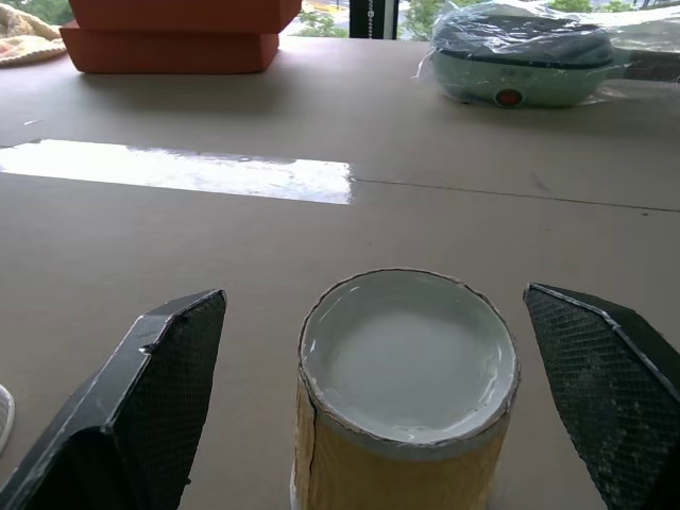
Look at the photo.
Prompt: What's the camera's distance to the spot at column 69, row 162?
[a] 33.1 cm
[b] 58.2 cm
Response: [a]

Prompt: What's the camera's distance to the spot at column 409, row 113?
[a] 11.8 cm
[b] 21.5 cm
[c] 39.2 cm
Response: [c]

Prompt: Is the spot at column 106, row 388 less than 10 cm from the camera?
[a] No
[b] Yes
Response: [b]

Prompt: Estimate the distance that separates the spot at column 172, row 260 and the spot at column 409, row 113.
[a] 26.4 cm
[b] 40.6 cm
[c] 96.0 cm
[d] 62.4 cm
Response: [a]

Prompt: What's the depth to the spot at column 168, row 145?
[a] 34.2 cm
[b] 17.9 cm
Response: [a]

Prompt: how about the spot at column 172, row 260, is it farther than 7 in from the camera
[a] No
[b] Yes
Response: [b]

